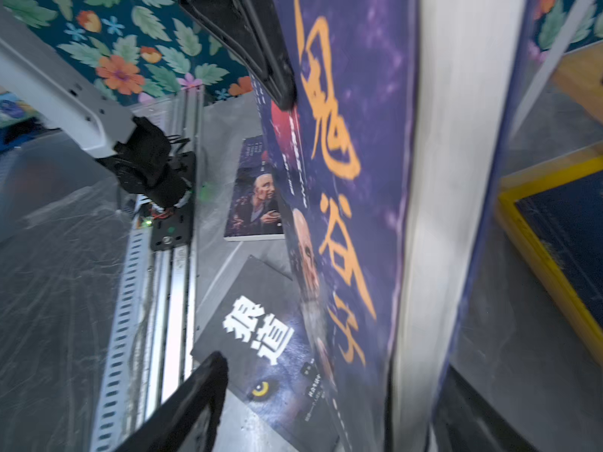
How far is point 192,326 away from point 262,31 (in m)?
0.387

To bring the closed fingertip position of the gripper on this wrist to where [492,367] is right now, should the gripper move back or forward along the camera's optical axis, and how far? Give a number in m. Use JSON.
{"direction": "forward", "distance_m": 0.192}

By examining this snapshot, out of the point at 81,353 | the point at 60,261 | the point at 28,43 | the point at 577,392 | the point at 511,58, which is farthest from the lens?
the point at 60,261

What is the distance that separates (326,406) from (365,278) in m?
0.290

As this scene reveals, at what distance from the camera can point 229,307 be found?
1.227ft

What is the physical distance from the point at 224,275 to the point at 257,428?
0.194 meters

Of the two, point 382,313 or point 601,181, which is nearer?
point 382,313

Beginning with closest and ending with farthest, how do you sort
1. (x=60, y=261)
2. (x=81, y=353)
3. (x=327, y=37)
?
(x=327, y=37) < (x=81, y=353) < (x=60, y=261)

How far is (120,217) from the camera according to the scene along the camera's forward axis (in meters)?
0.511

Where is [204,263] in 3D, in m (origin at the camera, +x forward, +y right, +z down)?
(0.432, -0.155, 0.056)

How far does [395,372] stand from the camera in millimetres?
67

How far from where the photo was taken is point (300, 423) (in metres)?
0.302

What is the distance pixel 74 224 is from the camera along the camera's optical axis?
0.528 metres

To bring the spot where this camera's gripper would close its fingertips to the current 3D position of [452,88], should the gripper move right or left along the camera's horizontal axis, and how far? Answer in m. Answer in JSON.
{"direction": "right", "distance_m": 0.016}

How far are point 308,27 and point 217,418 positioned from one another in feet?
0.381

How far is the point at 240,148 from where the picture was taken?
1.759 ft

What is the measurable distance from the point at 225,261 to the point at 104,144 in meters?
0.216

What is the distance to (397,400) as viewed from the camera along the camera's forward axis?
7.0cm

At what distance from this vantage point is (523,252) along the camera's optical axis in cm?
30.5

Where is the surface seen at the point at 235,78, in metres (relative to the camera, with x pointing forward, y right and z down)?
(0.656, -0.165, -0.355)

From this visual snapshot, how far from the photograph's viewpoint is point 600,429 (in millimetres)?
244

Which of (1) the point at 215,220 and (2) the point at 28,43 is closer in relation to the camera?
(2) the point at 28,43

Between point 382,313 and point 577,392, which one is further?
point 577,392

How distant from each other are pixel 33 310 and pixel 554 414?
0.739 m

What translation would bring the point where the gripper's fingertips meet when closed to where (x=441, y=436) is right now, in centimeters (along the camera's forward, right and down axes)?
(-3.2, 2.9, 0.3)

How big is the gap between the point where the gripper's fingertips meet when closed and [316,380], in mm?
250

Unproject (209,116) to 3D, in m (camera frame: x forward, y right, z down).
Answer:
(0.605, -0.210, -0.240)
